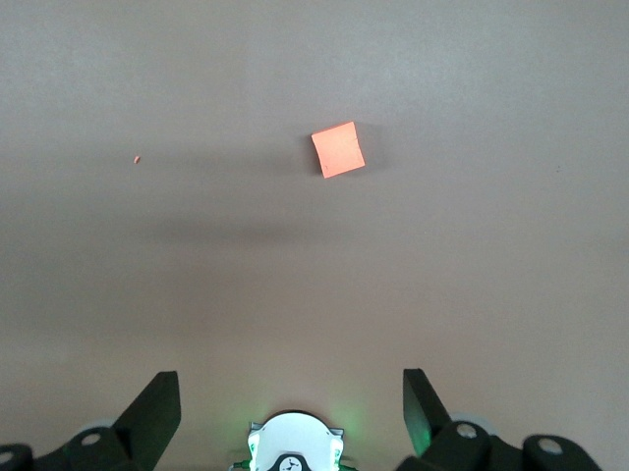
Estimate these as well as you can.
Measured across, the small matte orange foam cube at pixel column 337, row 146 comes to 59 mm.
